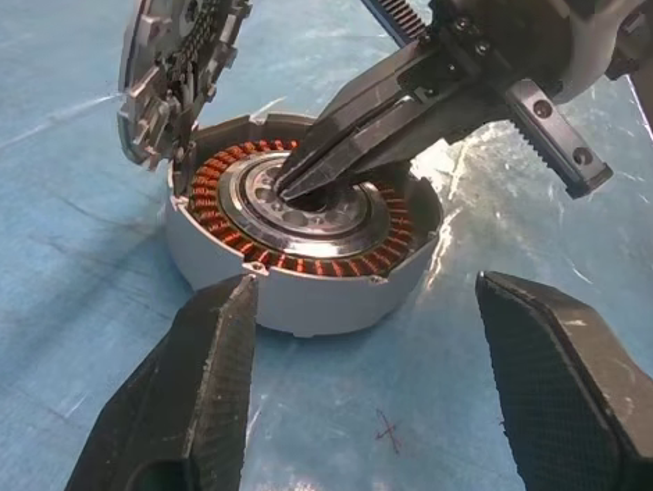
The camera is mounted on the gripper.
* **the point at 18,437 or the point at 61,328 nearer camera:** The point at 18,437.
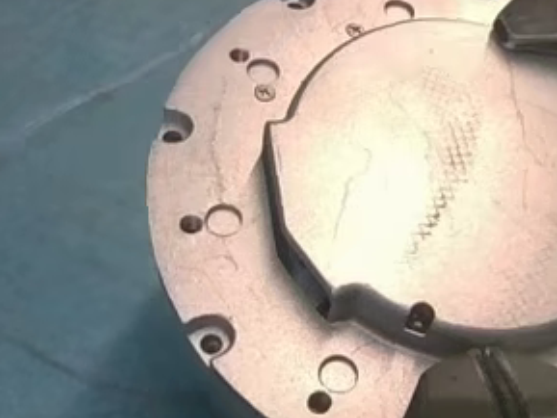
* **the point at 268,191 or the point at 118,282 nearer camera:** The point at 268,191.
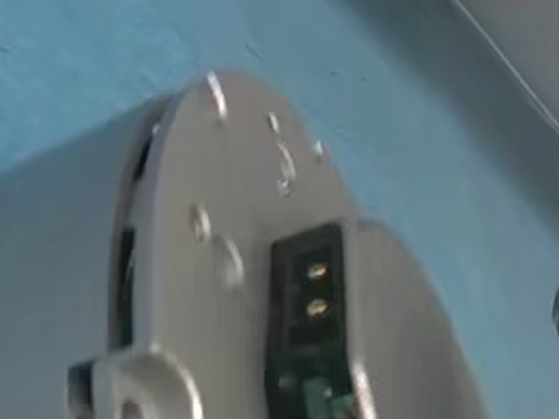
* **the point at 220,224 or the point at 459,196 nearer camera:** The point at 220,224.
